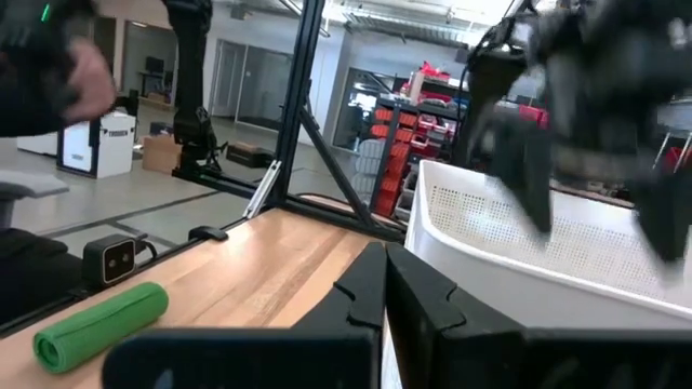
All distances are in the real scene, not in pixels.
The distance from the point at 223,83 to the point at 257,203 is 4.16 metres.
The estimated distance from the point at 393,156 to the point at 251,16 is 2.98 metres.
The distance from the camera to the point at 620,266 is 0.36 metres.
